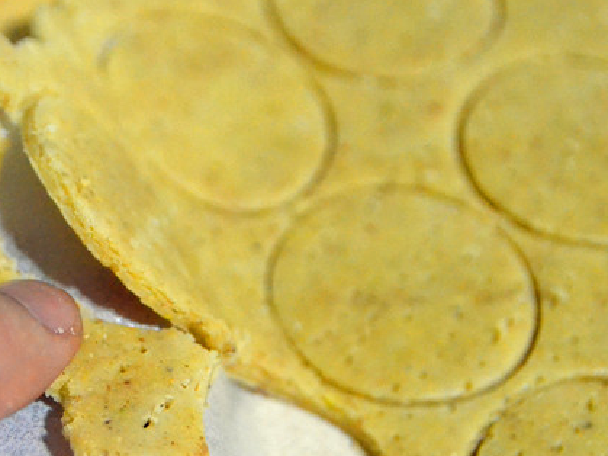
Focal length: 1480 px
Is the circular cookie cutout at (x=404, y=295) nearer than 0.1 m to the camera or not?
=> no
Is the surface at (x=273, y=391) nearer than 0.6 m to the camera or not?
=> yes
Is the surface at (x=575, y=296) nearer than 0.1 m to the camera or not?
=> no
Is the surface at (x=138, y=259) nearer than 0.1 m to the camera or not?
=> no
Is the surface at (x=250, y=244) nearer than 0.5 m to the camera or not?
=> yes
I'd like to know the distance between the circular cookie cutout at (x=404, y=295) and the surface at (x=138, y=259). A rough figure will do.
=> roughly 6 cm
